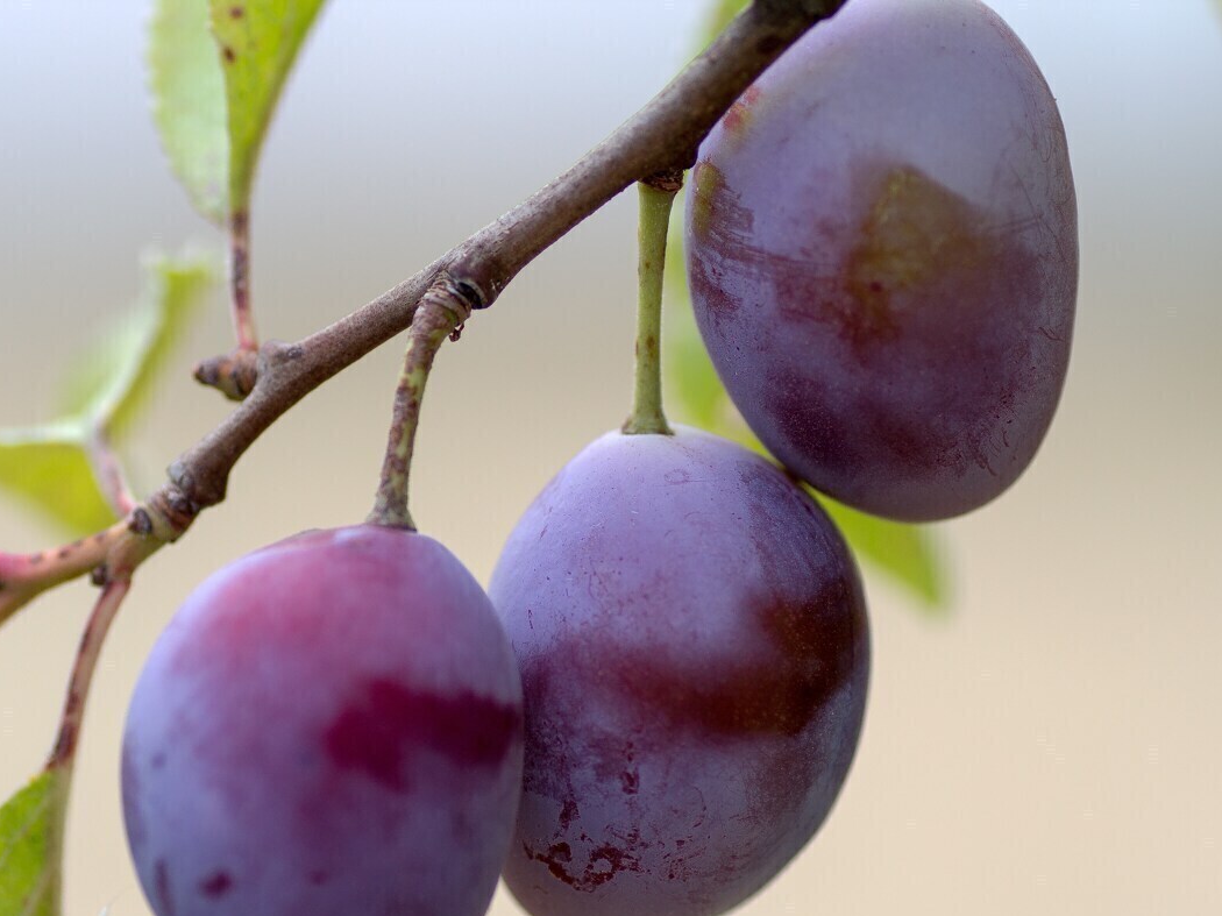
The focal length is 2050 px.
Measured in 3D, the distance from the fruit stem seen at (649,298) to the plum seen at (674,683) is 31 mm.
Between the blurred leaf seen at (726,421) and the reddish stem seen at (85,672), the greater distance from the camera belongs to the blurred leaf.
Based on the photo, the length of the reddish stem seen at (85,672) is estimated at 16 mm.
